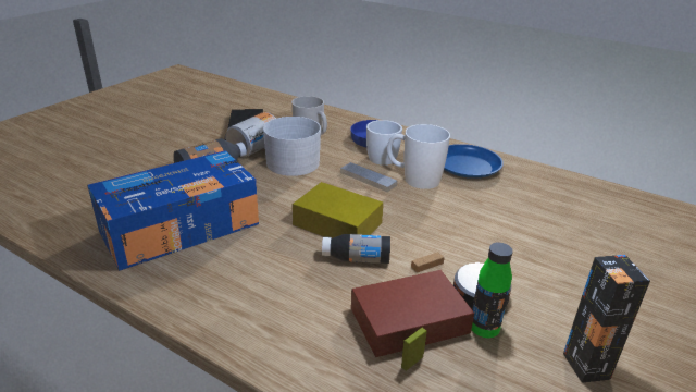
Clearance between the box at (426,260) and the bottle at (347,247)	0.036 metres
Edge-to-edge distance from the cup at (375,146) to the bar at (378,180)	0.045 metres
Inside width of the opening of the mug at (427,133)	0.086 metres
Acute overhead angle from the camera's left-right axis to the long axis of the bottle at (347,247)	3 deg
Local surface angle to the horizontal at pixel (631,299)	90 deg
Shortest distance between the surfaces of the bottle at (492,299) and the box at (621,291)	0.087 metres
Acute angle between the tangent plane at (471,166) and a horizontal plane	0 deg
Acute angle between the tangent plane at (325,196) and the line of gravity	90 deg
